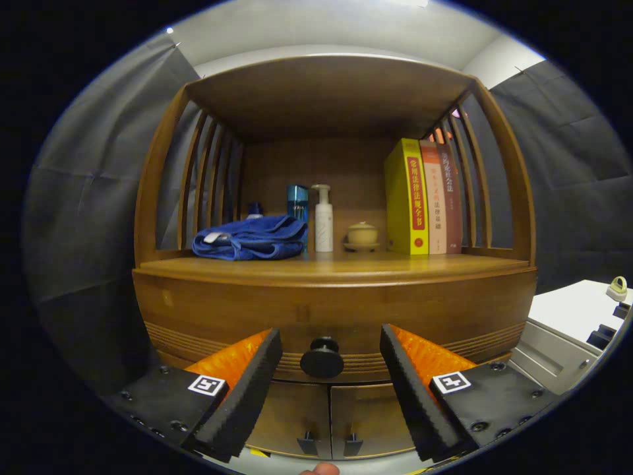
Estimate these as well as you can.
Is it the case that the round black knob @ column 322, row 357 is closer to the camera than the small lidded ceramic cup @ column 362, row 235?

yes

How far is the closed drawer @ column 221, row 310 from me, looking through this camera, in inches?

8.7 in

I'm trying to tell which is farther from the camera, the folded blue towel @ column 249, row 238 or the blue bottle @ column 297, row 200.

the blue bottle

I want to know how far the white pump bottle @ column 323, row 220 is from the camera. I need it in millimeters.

568 mm

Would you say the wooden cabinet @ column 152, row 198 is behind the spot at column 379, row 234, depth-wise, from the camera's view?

no

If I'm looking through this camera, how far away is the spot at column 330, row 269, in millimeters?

249 mm

